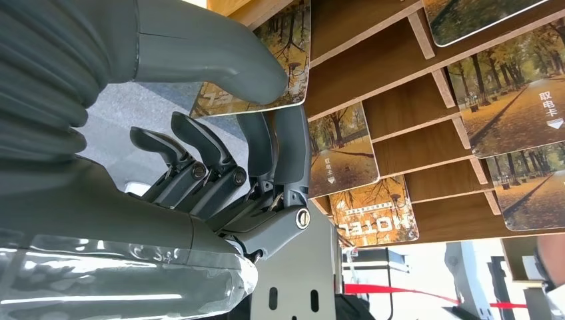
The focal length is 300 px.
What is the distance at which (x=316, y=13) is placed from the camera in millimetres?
137
